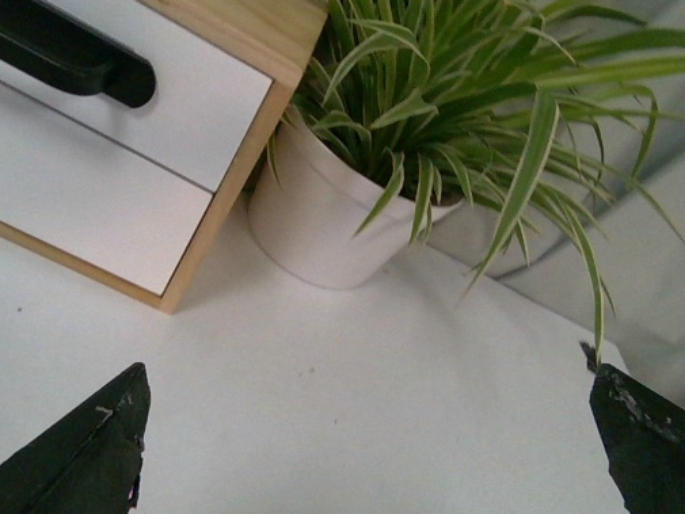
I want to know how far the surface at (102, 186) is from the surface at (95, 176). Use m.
0.007m

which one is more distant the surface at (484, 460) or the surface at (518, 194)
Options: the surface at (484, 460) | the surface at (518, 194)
the surface at (484, 460)

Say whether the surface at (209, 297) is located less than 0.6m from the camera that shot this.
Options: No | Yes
Yes

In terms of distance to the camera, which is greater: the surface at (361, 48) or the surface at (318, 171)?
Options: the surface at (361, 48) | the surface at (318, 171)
the surface at (318, 171)

